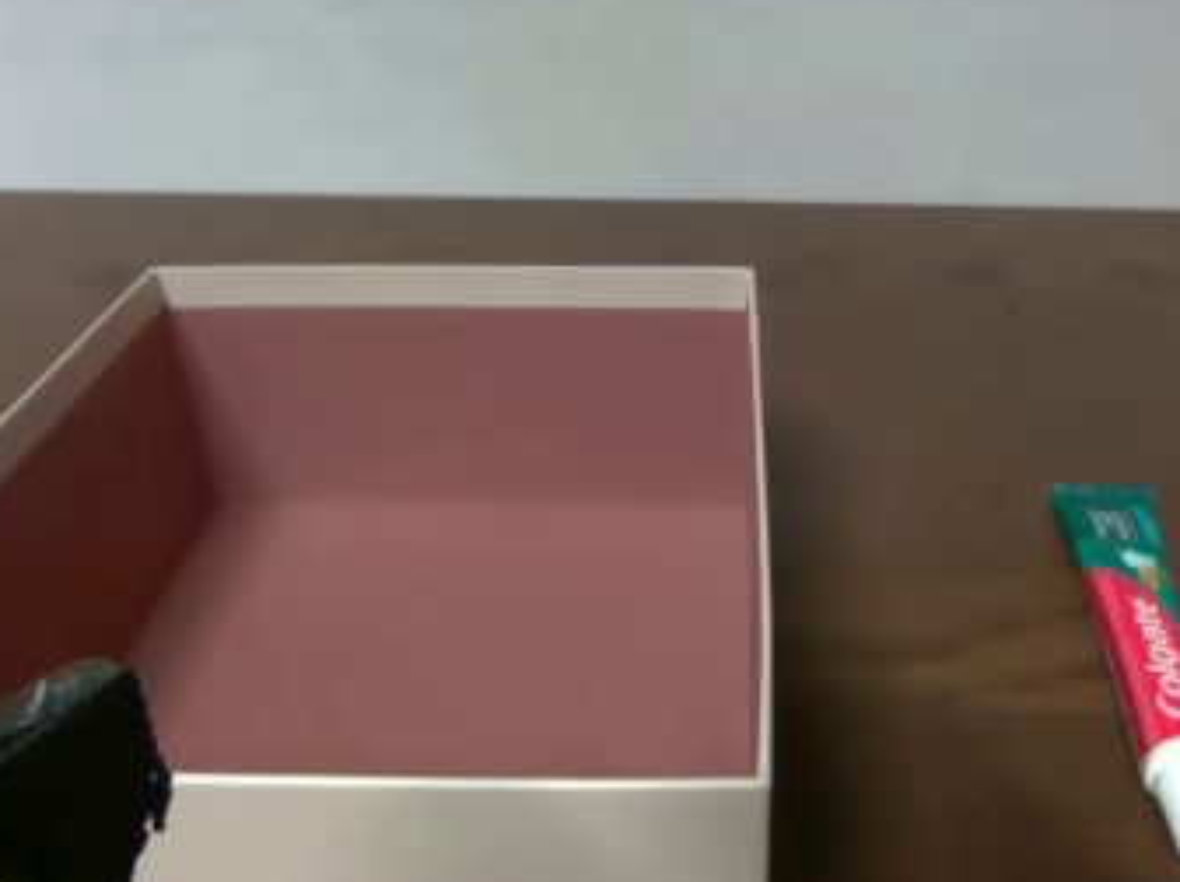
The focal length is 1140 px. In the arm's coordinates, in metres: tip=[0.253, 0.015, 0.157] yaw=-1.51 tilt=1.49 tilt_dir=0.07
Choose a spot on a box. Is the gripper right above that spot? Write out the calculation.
Box: pixel (446, 533)
Spot straight below the gripper: below the image
Error right in the image ≈ -0.090 m
Error up in the image ≈ 0.238 m
Image right, in the arm's axes = (cos(yaw), sin(yaw)) = (cos(-1.51), sin(-1.51)) = (0.061, -0.998)
Image up, in the arm's axes = (-sin(yaw), cos(yaw)) = (0.998, 0.061)
Move = error right × image right + error up × image up = -0.090 × (0.061, -0.998) + 0.238 × (0.998, 0.061) = (0.232, 0.104) m
Goal = tip + move = (0.253, 0.015) + (0.232, 0.104) = (0.485, 0.119) m
Length of the move = √(0.232² + 0.104²) = 0.254 m
Lined up (within 0.02 m)? 0.254 ≥ 0.02, so no
